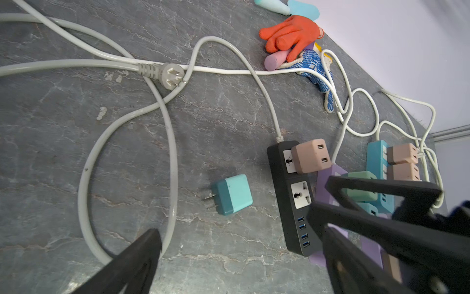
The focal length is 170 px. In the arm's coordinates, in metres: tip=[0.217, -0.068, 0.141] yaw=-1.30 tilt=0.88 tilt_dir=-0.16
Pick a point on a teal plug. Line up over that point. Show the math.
Teal plug: at (231, 195)
Where the gripper would land: (188, 218)
Gap right in the picture ≈ 0.046 m
Gap up in the picture ≈ 0.027 m
Picture right, in the arm's axes = (cos(yaw), sin(yaw)) = (cos(-1.30), sin(-1.30)) = (0.267, -0.964)
Picture up, in the arm's axes = (-sin(yaw), cos(yaw)) = (0.964, 0.267)
Move = gap right * picture right + gap up * picture up = 0.046 * (0.267, -0.964) + 0.027 * (0.964, 0.267) = (0.038, -0.037) m
Goal = tip + move = (0.217, -0.068) + (0.038, -0.037) = (0.255, -0.105) m
Length of the move = sqrt(0.038^2 + (-0.037)^2) = 0.053 m
Already lined up (within 0.02 m)? 0.053 >= 0.02, so no
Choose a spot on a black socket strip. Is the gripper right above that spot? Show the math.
Black socket strip: at (291, 196)
Where the gripper would land: (188, 218)
Gap right in the picture ≈ 0.142 m
Gap up in the picture ≈ 0.026 m
Picture right, in the arm's axes = (cos(yaw), sin(yaw)) = (cos(-1.30), sin(-1.30)) = (0.267, -0.964)
Picture up, in the arm's axes = (-sin(yaw), cos(yaw)) = (0.964, 0.267)
Move = gap right * picture right + gap up * picture up = 0.142 * (0.267, -0.964) + 0.026 * (0.964, 0.267) = (0.063, -0.130) m
Goal = tip + move = (0.217, -0.068) + (0.063, -0.130) = (0.280, -0.198) m
Length of the move = sqrt(0.063^2 + (-0.130)^2) = 0.144 m
Lined up (within 0.02 m)? 0.144 >= 0.02, so no
